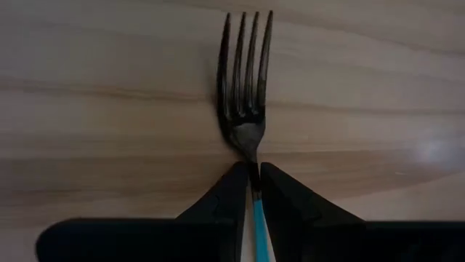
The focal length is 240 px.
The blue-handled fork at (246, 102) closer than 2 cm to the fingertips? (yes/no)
No.
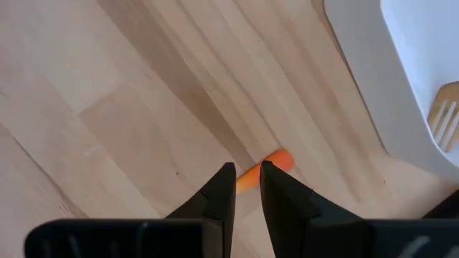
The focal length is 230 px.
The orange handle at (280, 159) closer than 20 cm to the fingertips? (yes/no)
Yes.
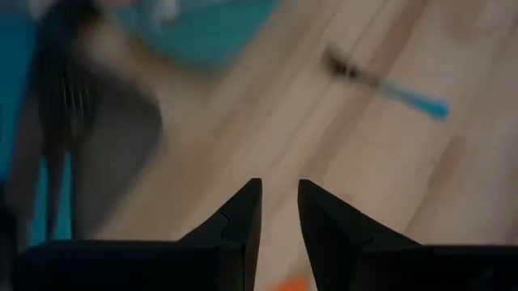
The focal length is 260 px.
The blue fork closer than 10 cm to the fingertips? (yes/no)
No.
